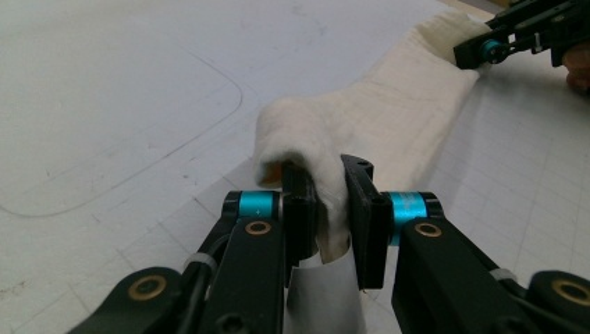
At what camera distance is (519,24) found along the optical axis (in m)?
0.240

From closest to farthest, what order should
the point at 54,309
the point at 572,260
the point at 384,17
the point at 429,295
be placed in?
1. the point at 429,295
2. the point at 54,309
3. the point at 572,260
4. the point at 384,17

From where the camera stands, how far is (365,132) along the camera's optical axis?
0.650ft

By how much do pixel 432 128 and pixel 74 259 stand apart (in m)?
0.215

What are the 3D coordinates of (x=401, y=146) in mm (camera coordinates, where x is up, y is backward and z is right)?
(13, -194, 68)

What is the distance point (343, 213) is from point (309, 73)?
166mm

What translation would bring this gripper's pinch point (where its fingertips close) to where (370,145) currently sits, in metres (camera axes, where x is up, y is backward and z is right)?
(0.021, -0.078, 0.038)

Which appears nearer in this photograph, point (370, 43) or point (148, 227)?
point (148, 227)

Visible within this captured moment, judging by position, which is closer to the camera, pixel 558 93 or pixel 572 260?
pixel 572 260

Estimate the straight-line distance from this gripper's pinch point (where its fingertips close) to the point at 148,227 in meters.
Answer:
0.084

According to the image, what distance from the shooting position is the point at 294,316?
8.6 centimetres

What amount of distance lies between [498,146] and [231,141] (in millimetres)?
186

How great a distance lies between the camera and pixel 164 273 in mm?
62

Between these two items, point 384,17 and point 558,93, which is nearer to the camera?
point 558,93

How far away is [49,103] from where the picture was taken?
0.179 m

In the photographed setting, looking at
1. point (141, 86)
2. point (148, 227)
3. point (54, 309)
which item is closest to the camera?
point (54, 309)

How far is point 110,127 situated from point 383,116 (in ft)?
0.568

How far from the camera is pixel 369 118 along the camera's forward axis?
20.7 centimetres

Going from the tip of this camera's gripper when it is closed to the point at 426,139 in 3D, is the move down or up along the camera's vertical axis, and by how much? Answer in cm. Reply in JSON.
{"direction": "up", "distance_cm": 2.6}

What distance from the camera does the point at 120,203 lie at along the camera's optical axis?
0.144m

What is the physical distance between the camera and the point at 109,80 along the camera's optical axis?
200 millimetres

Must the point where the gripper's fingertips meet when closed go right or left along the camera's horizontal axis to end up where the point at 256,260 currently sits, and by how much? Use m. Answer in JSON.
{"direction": "left", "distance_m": 0.018}

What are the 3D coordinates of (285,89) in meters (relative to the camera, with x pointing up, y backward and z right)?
(0.057, -0.221, -0.007)

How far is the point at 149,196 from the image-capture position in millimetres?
149

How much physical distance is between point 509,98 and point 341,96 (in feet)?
0.520

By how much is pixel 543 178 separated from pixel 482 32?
13.6 cm

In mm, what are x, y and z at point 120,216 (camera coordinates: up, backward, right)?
(-23, -140, -82)
